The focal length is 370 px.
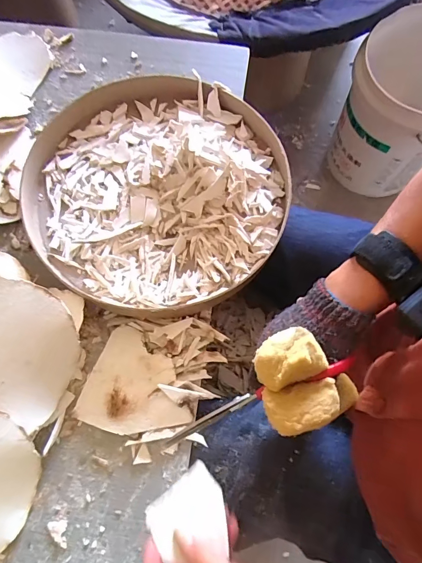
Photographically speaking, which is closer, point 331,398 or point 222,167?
point 331,398

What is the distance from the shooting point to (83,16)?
1.259m

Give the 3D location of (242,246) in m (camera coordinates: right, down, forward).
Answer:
(0.036, -0.039, 0.415)

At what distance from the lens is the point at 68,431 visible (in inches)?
15.34

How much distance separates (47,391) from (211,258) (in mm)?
219

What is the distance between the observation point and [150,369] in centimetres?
39.4

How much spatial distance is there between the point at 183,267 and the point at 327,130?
2.744ft

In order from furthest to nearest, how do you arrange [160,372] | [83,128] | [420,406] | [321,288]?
1. [83,128]
2. [160,372]
3. [321,288]
4. [420,406]

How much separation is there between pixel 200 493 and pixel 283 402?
0.115 meters

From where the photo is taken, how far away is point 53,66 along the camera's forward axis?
52.3cm

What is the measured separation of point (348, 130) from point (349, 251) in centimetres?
54.2

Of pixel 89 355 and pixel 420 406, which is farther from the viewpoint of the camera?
pixel 89 355

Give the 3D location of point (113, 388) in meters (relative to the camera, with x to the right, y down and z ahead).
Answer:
(-0.103, 0.113, 0.387)

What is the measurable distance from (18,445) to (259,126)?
17.42 inches

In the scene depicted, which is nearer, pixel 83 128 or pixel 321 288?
pixel 321 288

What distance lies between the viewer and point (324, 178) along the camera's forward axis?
101.4 centimetres

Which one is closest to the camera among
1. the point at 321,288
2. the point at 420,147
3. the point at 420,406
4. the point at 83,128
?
the point at 420,406

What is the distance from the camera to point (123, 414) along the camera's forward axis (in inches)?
15.07

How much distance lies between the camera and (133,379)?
1.277 ft

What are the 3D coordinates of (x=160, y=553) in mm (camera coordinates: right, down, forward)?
(-42, 228, 307)

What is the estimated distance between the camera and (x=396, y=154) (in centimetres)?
81.1

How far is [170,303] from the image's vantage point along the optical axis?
0.404 m

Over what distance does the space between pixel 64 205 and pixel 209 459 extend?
0.343 m
